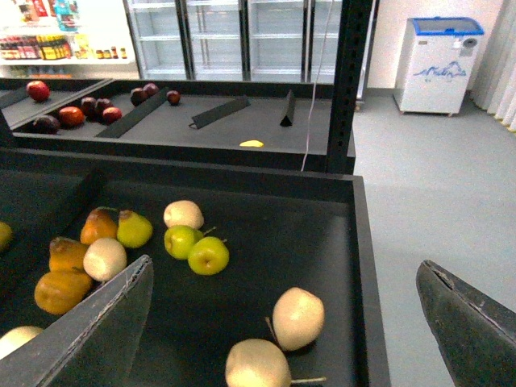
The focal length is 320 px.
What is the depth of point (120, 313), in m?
0.079
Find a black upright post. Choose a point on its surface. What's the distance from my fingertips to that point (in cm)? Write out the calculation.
Where the fingertips would meet: pixel (283, 269), depth ≈ 10.0 cm
Black upright post: pixel (342, 81), depth ≈ 72.9 cm
Ahead = object depth - fingertip depth = 72.9 - 10.0 = 62.9 cm
Right of the fingertips ≈ 18.4 cm
Down from the fingertips ≈ -28.8 cm
Distance = √(ahead² + right² + down²) = √(62.9² + 18.4² + (-28.8)²) = 71.6 cm
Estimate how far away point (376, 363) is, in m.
0.436
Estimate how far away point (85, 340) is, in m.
0.067
